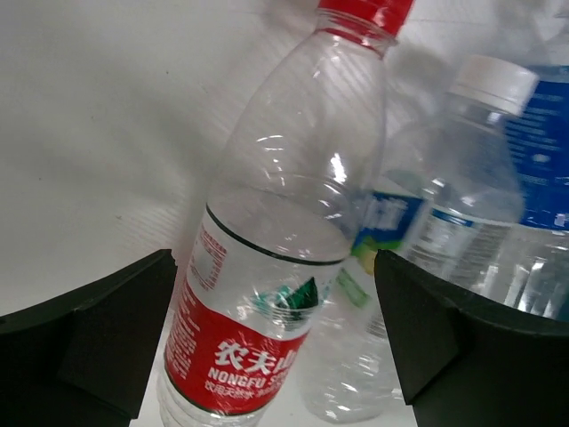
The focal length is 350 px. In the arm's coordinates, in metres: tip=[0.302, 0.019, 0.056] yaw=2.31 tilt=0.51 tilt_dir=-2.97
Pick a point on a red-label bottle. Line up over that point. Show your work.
Red-label bottle: pixel (267, 302)
Where the gripper would land: (273, 256)
Gap right in the image ≈ -0.007 m
Gap up in the image ≈ -0.011 m
Image right, in the arm's axes = (cos(yaw), sin(yaw)) = (cos(2.31), sin(2.31)) = (-0.674, 0.739)
Image up, in the arm's axes = (-sin(yaw), cos(yaw)) = (-0.739, -0.674)
Move = gap right · image right + gap up · image up = -0.007 · (-0.674, 0.739) + (-0.011) · (-0.739, -0.674) = (0.013, 0.002) m
Target = tip + move = (0.302, 0.019) + (0.013, 0.002) = (0.315, 0.021) m
Distance to move = √(0.013² + 0.002²) = 0.013 m
Already lined up (within 0.02 m)? 0.013 < 0.02, so yes
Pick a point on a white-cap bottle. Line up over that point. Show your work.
White-cap bottle: pixel (471, 205)
Where the gripper would land: (273, 256)
Gap right in the image ≈ 0.080 m
Gap up in the image ≈ 0.021 m
Image right, in the arm's axes = (cos(yaw), sin(yaw)) = (cos(2.31), sin(2.31)) = (-0.674, 0.739)
Image up, in the arm's axes = (-sin(yaw), cos(yaw)) = (-0.739, -0.674)
Move = gap right · image right + gap up · image up = 0.080 · (-0.674, 0.739) + 0.021 · (-0.739, -0.674) = (-0.069, 0.045) m
Target = tip + move = (0.302, 0.019) + (-0.069, 0.045) = (0.233, 0.064) m
Distance to move = √((-0.069)² + 0.045²) = 0.082 m
Already lined up (within 0.02 m)? 0.082 ≥ 0.02, so no
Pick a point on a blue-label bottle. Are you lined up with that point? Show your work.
Blue-label bottle: pixel (544, 151)
Where the gripper would land: (273, 256)
Gap right in the image ≈ 0.121 m
Gap up in the image ≈ 0.039 m
Image right, in the arm's axes = (cos(yaw), sin(yaw)) = (cos(2.31), sin(2.31)) = (-0.674, 0.739)
Image up, in the arm's axes = (-sin(yaw), cos(yaw)) = (-0.739, -0.674)
Move = gap right · image right + gap up · image up = 0.121 · (-0.674, 0.739) + 0.039 · (-0.739, -0.674) = (-0.110, 0.063) m
Target = tip + move = (0.302, 0.019) + (-0.110, 0.063) = (0.192, 0.082) m
Distance to move = √((-0.110)² + 0.063²) = 0.127 m
Lined up (within 0.02 m)? 0.127 ≥ 0.02, so no
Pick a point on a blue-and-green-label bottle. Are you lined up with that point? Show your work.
Blue-and-green-label bottle: pixel (384, 222)
Where the gripper would land: (273, 256)
Gap right in the image ≈ 0.048 m
Gap up in the image ≈ 0.012 m
Image right, in the arm's axes = (cos(yaw), sin(yaw)) = (cos(2.31), sin(2.31)) = (-0.674, 0.739)
Image up, in the arm's axes = (-sin(yaw), cos(yaw)) = (-0.739, -0.674)
Move = gap right · image right + gap up · image up = 0.048 · (-0.674, 0.739) + 0.012 · (-0.739, -0.674) = (-0.041, 0.027) m
Target = tip + move = (0.302, 0.019) + (-0.041, 0.027) = (0.261, 0.046) m
Distance to move = √((-0.041)² + 0.027²) = 0.049 m
Lined up (within 0.02 m)? 0.049 ≥ 0.02, so no
